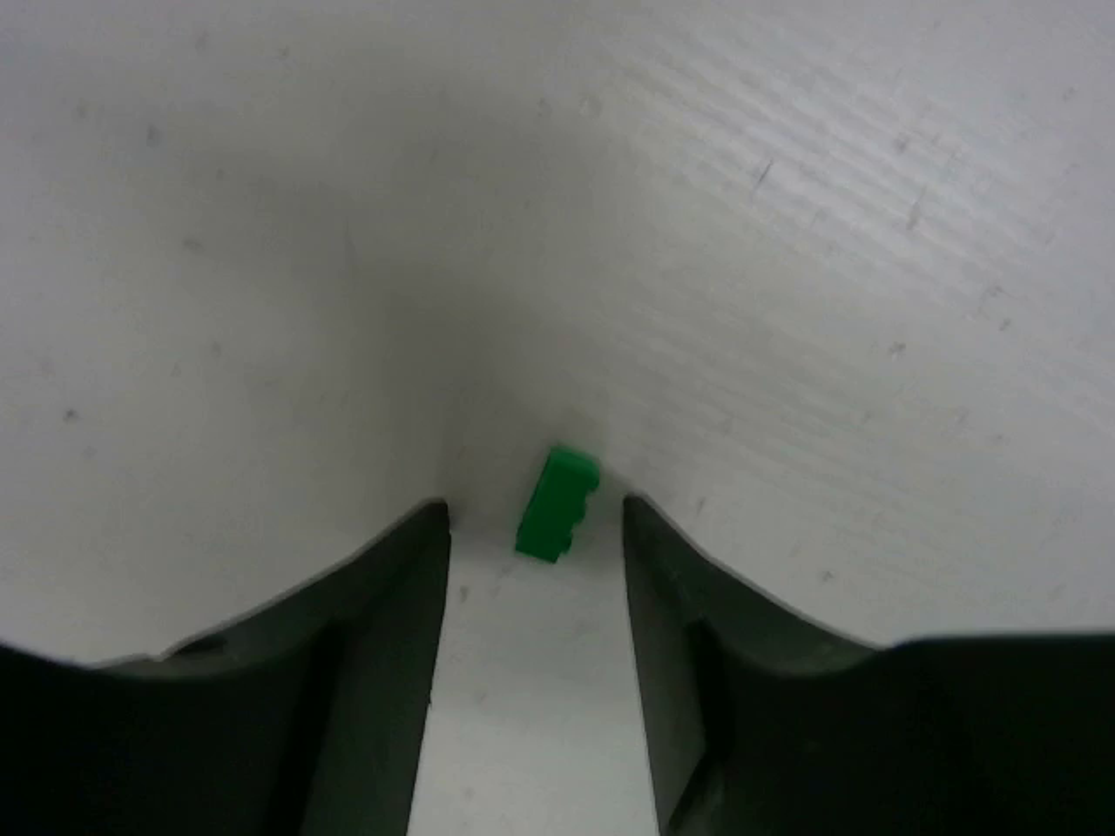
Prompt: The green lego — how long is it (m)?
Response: 0.024

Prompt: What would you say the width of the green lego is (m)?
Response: 0.012

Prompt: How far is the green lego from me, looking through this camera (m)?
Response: 0.142

